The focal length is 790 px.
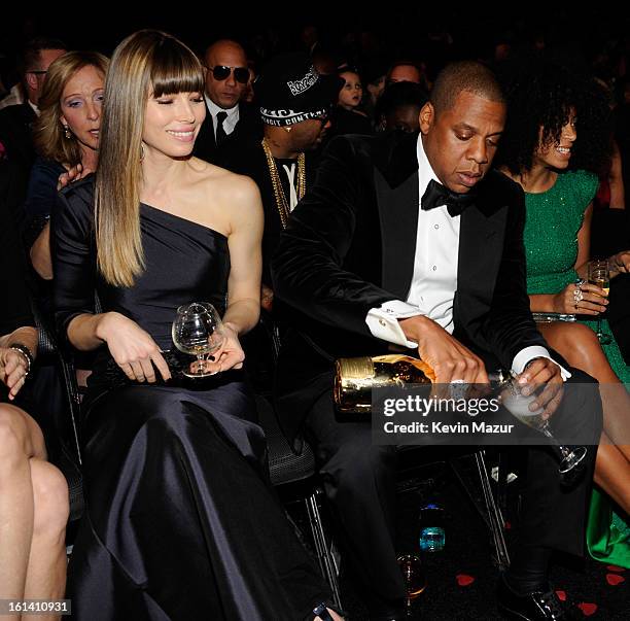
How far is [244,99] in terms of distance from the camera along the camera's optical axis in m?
5.90

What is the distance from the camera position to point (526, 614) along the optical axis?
2.49 metres

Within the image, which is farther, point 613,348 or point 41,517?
point 613,348

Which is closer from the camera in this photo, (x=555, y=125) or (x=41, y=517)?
(x=41, y=517)

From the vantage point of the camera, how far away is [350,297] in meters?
2.17

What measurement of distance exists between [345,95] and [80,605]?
428cm

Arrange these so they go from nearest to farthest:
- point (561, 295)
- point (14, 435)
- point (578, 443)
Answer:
point (14, 435) < point (578, 443) < point (561, 295)

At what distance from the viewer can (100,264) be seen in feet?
8.27

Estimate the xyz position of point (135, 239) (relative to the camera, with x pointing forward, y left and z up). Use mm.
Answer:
(2518, 571, 226)

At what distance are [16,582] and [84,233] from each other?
3.58 ft

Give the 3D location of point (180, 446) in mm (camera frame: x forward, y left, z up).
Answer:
(2129, 361, -365)

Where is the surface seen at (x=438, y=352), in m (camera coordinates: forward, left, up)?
(1.96, -0.30, -0.10)

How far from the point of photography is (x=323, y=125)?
3777 mm

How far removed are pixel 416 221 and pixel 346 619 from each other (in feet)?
4.12

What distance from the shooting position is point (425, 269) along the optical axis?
2.65 m

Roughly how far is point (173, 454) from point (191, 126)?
1.01 metres

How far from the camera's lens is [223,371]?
7.29 ft

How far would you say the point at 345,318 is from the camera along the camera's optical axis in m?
2.17

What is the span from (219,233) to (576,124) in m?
1.61

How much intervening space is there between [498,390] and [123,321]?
1.10m

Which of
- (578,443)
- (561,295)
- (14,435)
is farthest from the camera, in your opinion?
(561,295)

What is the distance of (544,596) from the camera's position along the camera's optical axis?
2.47 metres

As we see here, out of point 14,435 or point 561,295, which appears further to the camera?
point 561,295
